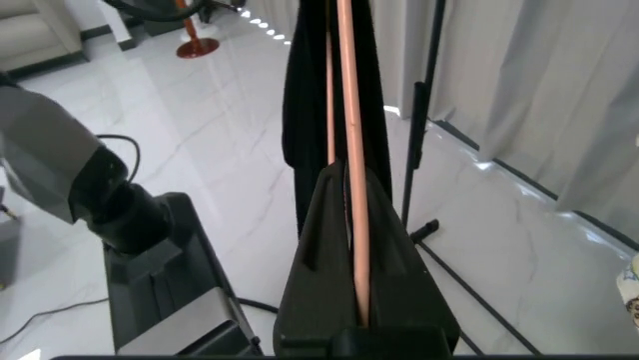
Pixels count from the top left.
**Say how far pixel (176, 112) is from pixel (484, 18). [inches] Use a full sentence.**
The direct distance between pixel (176, 112) and pixel (484, 18) works out to 75.0 inches.

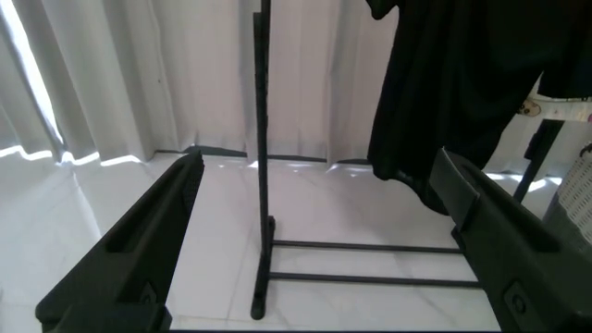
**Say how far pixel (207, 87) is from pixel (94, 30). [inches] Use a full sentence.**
The direct distance between pixel (207, 87) and pixel (94, 30) works out to 19.5 inches.

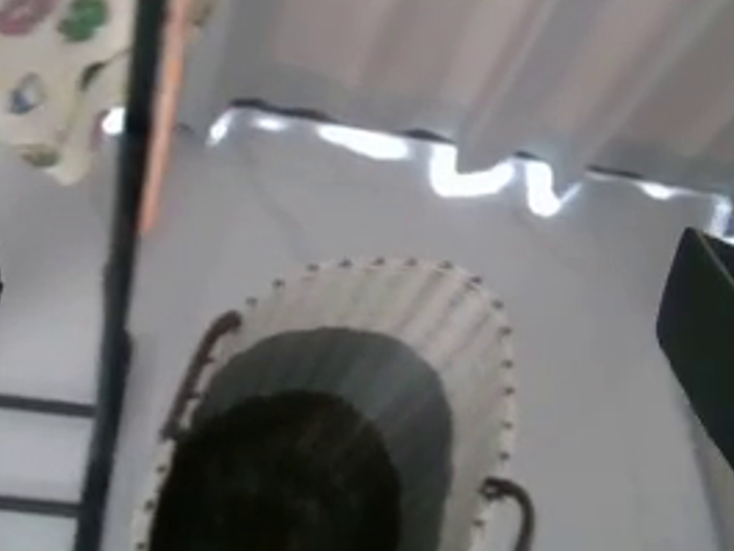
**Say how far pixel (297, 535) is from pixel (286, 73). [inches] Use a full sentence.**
The direct distance between pixel (297, 535) and pixel (286, 73) works out to 29.9 inches.

